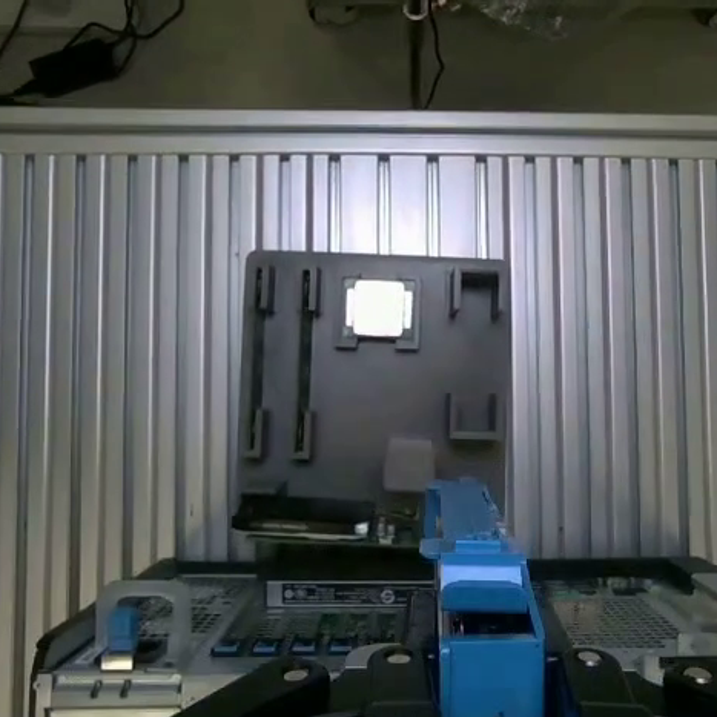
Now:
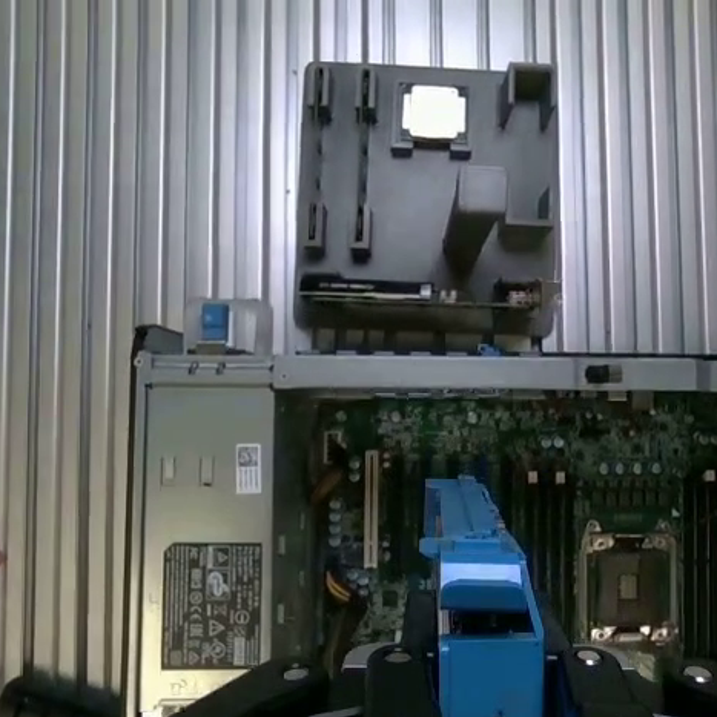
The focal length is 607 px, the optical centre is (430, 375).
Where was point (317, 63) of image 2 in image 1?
[258, 253]
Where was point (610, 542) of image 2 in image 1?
out of view
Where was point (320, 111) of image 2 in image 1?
[260, 309]
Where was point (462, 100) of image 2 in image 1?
[409, 294]
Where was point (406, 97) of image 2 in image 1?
[349, 292]
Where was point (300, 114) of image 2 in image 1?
[241, 302]
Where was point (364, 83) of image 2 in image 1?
[305, 283]
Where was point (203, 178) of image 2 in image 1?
[141, 372]
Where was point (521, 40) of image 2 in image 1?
[472, 218]
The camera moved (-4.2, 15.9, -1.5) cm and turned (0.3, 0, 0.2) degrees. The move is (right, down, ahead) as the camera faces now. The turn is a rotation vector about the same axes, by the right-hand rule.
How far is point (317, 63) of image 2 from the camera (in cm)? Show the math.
Same point in image 1: (258, 253)
Lens distortion: small
With the camera's turn undone = (258, 253) rotated by (-0.3, 0, -0.2) degrees = (258, 257)
Disparity in y = 257 − 63 = 194 px
Pixels from centre = 257 − 375 = -118 px
Depth = (focal length × move down − pixels from centre × move ahead) / disparity = (607 × 15.9 − (-118) × (-1.5)) / 194 = (9651.3 − 177) / 194 = 9474.3 / 194 = 48.8 cm
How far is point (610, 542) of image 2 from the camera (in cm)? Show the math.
Same point in image 1: out of view, so can't triangulate
Estimated depth ≈ 46.3 cm
